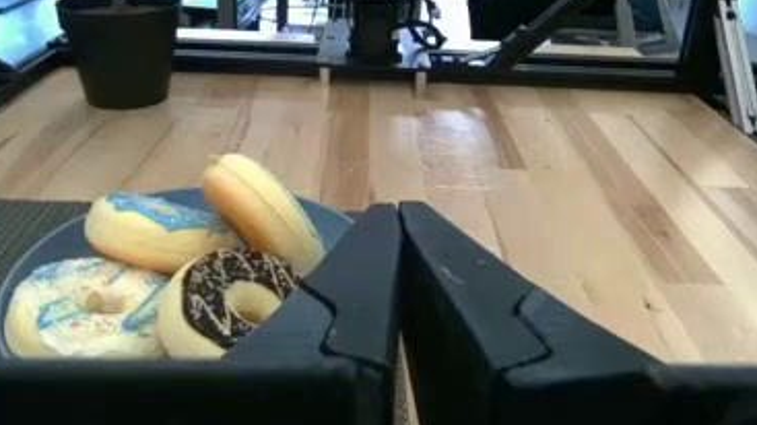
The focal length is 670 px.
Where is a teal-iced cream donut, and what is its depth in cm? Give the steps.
Pixel: (151, 234)
Edge pixels: (151, 268), (170, 203)
Size in the image = sqrt((170 - 151)^2 + (268 - 203)^2) = 68 px
True size ≈ 3.7 cm
Depth = focal length * true size / size in the image = 670 * 3.7 / 68 = 36.5 cm
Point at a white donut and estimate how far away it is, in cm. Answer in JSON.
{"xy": [81, 316], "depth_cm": 29.6}
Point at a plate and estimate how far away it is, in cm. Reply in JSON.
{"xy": [62, 246], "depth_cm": 37.2}
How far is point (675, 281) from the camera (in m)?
0.41
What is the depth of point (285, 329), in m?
0.07
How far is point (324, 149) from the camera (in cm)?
57.5
